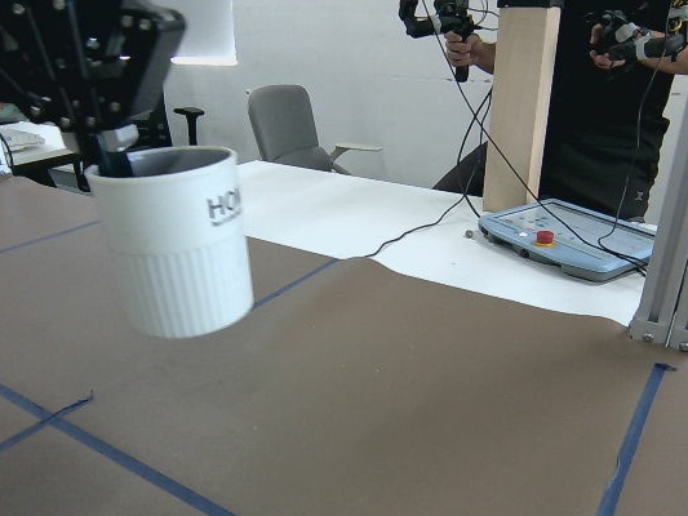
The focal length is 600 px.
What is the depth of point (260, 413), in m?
0.489
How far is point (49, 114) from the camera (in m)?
0.306
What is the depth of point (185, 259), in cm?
31.2
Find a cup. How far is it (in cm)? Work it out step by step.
Location: (173, 226)
Endpoints: (111, 250), (243, 234)
Size in the image = sqrt((243 - 111)^2 + (250 - 234)^2) = 133 px
Physical size: about 6.9 cm
Distance = focal length * physical size / size in the image = 600 * 6.9 / 133 = 31.1 cm
